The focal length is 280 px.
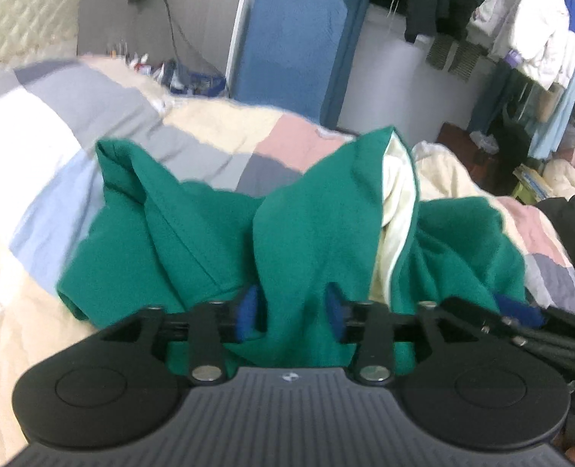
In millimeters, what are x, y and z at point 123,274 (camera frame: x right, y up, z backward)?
(-127, -33, -194)

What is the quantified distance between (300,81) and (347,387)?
129.1 centimetres

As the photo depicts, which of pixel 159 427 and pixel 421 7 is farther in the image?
pixel 421 7

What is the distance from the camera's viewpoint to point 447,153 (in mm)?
562

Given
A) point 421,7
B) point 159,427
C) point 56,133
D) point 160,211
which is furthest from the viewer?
point 421,7

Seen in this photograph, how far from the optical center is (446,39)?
4.634ft

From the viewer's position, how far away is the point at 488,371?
0.181 feet

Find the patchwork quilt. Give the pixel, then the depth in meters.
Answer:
[102,110], 0.353 meters

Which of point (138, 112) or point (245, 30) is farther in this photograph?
point (245, 30)

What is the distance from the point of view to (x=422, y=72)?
1.81 m

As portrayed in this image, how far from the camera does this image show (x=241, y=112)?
0.57 m

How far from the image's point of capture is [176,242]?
0.644ft

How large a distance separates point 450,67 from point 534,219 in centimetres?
144.4

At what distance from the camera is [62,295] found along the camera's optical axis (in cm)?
17.7

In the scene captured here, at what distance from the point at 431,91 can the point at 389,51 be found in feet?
1.57

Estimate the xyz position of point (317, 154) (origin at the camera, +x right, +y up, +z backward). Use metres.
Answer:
(0.056, 0.149, -0.527)

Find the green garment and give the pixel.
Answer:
(311, 231)

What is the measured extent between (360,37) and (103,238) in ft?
7.34

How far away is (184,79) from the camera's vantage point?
99.5cm
